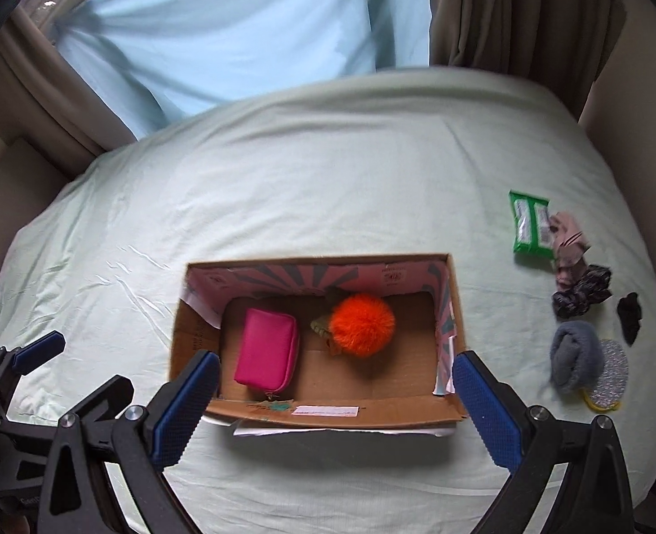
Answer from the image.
Prompt: Find out if pixel (427, 334) is farther than 14 cm from the camera
True or false?
Response: true

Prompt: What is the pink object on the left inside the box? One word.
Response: Pouch

Prompt: Determine the distance from the pink pouch at (268, 356) to the green packet at (530, 229). Measure in centimetres.
Response: Estimated: 40.3 cm.

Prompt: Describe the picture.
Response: An open cardboard box holding a pink pouch and a fluffy orange pom-pom sits on a pale bed sheet, with a green packet and several small fabric items to its right and black gripper jaws with blue pads in the foreground.

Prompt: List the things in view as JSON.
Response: ["cardboard box", "pink pouch", "orange pom-pom", "green packet", "pink scrunchie", "dark scrunchie", "rolled grey cloth", "silvery oval object", "small black item", "bed sheet", "curtains", "gripper jaws"]

